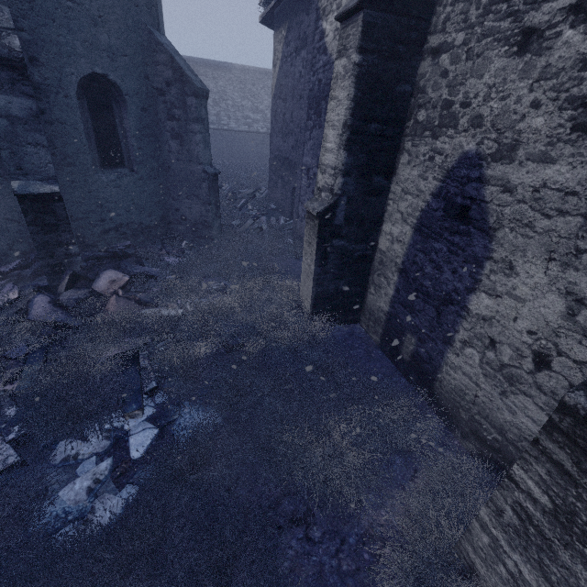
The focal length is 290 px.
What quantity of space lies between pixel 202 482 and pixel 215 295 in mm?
4150

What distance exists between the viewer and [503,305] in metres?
3.16

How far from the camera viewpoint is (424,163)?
405 cm

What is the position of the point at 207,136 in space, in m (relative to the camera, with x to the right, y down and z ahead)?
(-2.26, -4.15, 7.75)

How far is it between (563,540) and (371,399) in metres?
2.21

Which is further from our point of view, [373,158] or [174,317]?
[174,317]

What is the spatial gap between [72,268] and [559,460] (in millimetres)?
7076

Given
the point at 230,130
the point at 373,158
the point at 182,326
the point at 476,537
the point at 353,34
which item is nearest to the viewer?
the point at 476,537

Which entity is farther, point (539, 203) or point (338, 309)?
point (338, 309)

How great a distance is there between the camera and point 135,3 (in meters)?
6.13

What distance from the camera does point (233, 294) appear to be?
239 inches

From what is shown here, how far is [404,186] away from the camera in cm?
445

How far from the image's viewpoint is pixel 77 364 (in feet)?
13.3

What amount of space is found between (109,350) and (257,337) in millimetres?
2195

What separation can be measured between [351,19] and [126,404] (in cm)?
567

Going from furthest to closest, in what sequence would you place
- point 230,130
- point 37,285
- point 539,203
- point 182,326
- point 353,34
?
point 230,130 > point 37,285 > point 182,326 > point 353,34 > point 539,203

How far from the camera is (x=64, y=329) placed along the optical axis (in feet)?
16.1

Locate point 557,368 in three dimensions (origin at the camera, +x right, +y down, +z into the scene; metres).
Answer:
(2.44, 0.69, 2.72)

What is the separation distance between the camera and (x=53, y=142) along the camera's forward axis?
5762 mm

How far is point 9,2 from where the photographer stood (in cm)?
473

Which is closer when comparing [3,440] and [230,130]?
[3,440]

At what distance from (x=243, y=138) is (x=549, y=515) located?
34.0 meters

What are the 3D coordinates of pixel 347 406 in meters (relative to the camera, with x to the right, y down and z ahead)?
(0.67, 1.42, 3.69)
